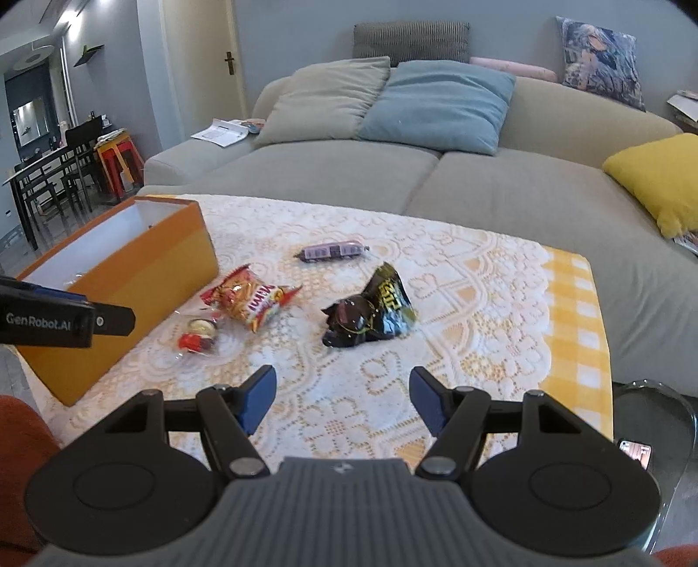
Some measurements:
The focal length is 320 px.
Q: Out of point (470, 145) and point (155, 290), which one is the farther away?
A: Point (470, 145), by depth.
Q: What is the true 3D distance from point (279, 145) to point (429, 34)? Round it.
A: Close to 74 cm.
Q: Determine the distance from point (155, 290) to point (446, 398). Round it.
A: The distance is about 37 cm.
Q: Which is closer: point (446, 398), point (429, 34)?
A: Point (446, 398) sits closer.
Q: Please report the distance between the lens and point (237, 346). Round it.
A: 33 cm.
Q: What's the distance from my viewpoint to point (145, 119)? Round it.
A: I'd estimate 197 cm.
